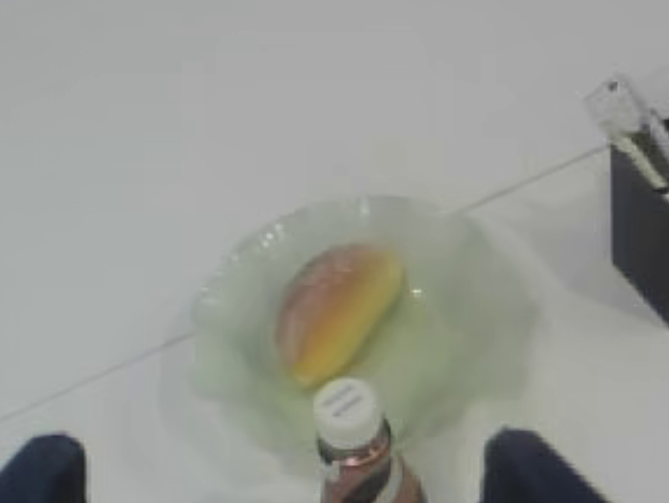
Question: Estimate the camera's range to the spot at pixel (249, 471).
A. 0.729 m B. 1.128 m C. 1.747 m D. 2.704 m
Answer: A.

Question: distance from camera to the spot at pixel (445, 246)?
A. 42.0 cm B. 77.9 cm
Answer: B.

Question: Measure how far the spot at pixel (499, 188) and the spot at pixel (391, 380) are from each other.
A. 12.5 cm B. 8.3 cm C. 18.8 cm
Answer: C.

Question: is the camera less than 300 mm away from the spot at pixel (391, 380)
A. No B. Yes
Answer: A.

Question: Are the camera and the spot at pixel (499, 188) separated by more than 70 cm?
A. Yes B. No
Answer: A.

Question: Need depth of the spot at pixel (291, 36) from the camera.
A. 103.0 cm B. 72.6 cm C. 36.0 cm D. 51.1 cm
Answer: A.

